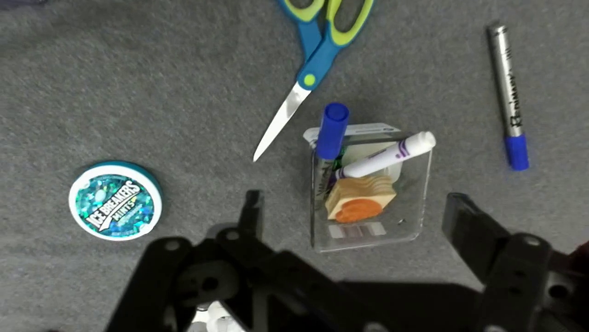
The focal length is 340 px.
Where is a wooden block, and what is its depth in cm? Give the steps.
Position in the image: (360, 195)
Opposite edges: (326, 202), (395, 195)
Span in the image = √((395 − 326)² + (202 − 195)²) = 69 px
Real span ≈ 6.0 cm
Distance from the camera = focal length × real span ÷ span in the image = 340 × 6.0 ÷ 69 = 29.6 cm
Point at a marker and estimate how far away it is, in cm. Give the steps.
Position in the image: (516, 146)
Opposite edges: (497, 22), (520, 170)
Span in the image = √((520 − 497)² + (170 − 22)²) = 150 px
Real span ≈ 16.6 cm
Distance from the camera = focal length × real span ÷ span in the image = 340 × 16.6 ÷ 150 = 37.6 cm
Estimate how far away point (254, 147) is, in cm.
33.5
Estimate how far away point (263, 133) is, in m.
0.33
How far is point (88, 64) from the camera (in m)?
0.28
